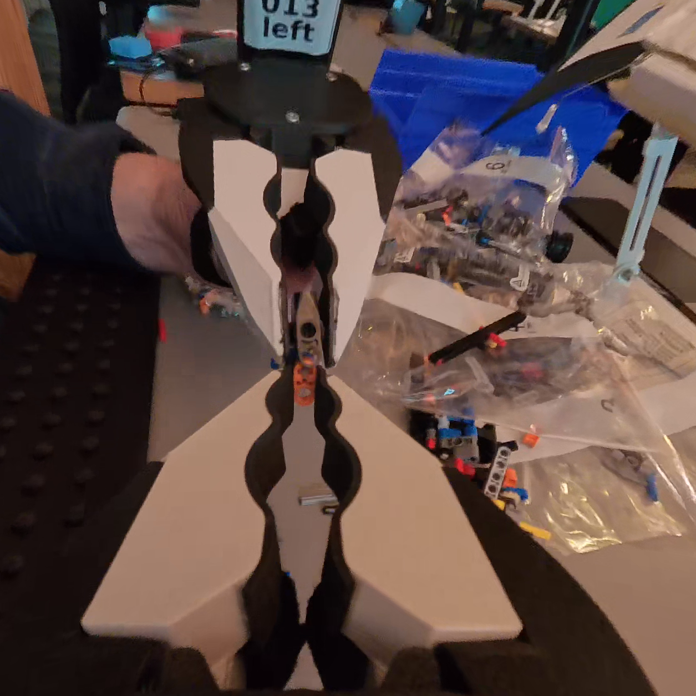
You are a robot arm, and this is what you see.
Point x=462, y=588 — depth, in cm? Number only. 6.6
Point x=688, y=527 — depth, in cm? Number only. 28.3
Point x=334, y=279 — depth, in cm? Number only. 16.0
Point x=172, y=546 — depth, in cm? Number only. 6.8
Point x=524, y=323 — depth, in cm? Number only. 37.9
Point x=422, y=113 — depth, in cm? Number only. 61.6
